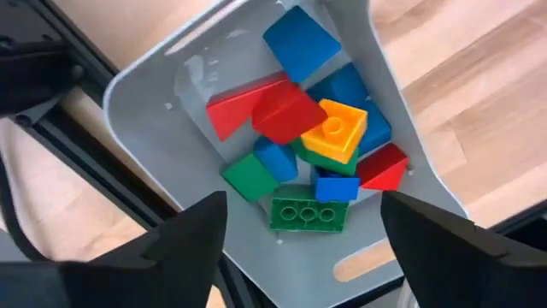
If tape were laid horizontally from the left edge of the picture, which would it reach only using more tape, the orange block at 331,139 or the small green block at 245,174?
The orange block.
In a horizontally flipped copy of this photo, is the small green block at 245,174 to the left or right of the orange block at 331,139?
Right.
